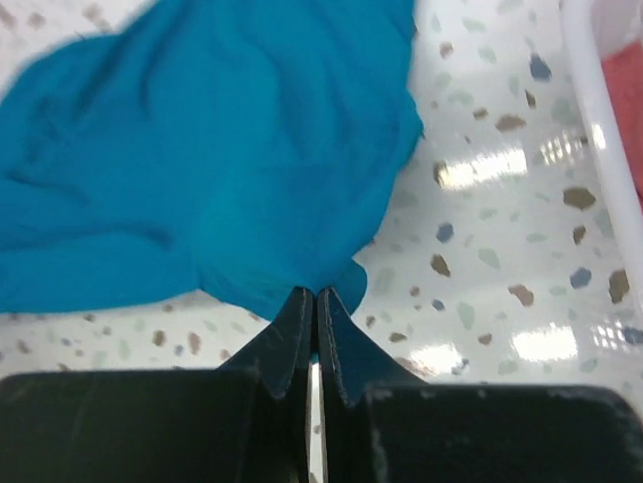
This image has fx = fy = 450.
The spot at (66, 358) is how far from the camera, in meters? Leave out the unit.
0.466
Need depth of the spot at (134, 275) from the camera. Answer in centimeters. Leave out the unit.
40.2
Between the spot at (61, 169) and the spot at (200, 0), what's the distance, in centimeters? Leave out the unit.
21.2
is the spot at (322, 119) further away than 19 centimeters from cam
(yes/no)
Yes.
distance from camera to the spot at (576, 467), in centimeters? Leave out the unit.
3.0
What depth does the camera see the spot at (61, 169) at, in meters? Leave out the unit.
0.438
